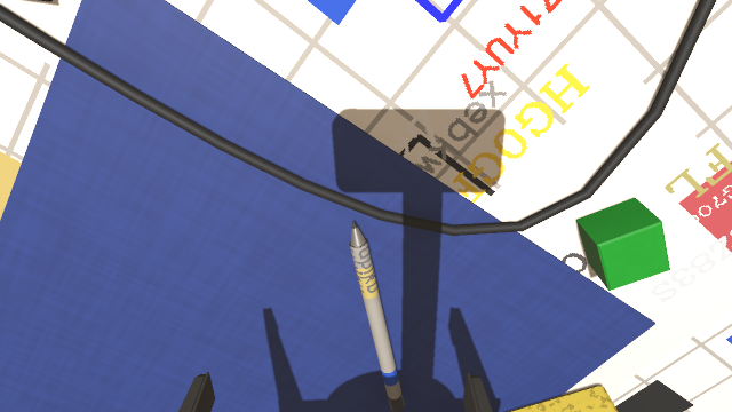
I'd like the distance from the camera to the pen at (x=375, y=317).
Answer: Close to 0.197 m.
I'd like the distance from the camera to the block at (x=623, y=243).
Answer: Close to 0.167 m.
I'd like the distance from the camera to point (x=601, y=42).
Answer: Close to 0.151 m.
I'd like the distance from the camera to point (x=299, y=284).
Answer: Close to 0.197 m.
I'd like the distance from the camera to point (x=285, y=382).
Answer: Close to 0.227 m.
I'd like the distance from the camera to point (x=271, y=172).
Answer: Close to 0.166 m.
